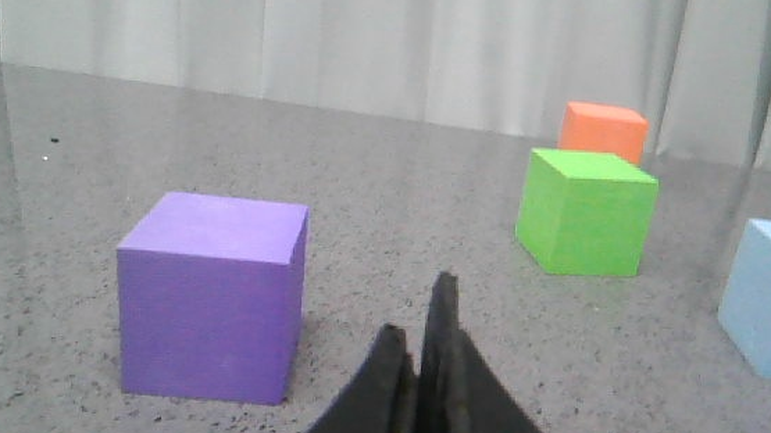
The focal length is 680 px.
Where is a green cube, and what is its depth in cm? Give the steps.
Location: (588, 203)
Edges: (522, 201), (647, 227)
Apparent span = √((647 − 522)² + (227 − 201)²) = 128 px
Actual span ≈ 7.9 cm
Depth = focal length × actual span ÷ apparent span = 680 × 7.9 ÷ 128 = 42.0 cm
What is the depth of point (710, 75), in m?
0.721
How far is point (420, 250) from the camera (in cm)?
42.0
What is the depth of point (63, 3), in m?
0.739
